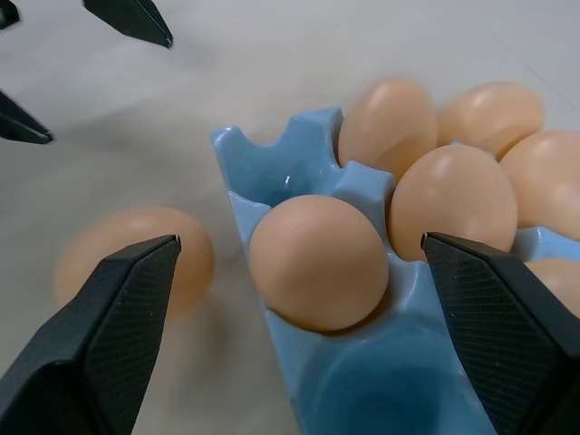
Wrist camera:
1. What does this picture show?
A gripper's dark fingers are open over a blue tray holding several brown eggs, with another egg lying on the pale surface beside it.
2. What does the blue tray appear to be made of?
Glossy ceramic or plastic
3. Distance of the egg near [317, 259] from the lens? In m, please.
0.091 m.
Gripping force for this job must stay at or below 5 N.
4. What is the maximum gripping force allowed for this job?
5 N
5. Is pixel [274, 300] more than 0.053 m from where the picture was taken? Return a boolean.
True
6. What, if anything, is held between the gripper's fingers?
Nothing appears to be gripped
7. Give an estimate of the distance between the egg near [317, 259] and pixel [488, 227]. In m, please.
0.055 m.
